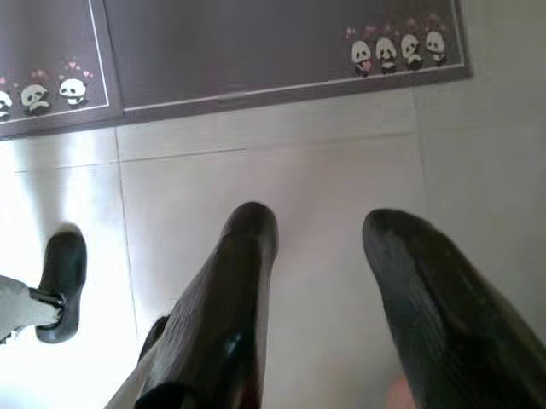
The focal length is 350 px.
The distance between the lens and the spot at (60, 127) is 611 mm.
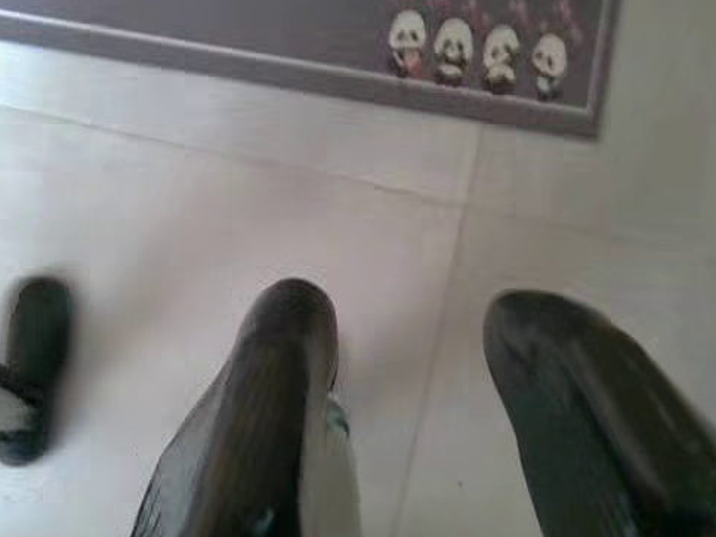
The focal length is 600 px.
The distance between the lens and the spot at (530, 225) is 618 mm.
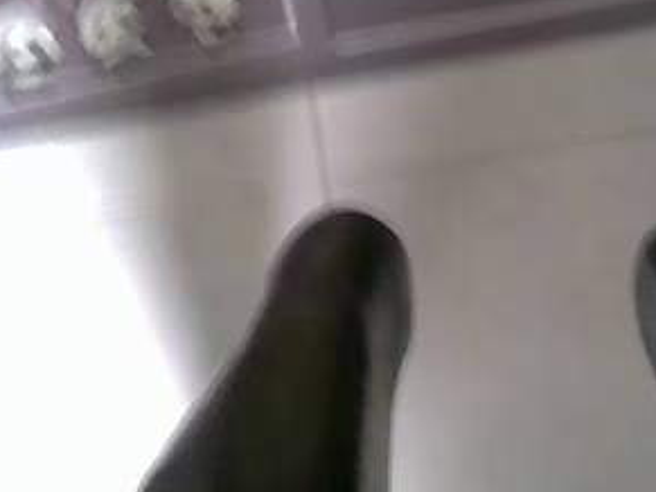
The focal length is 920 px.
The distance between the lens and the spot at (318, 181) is 597 mm.
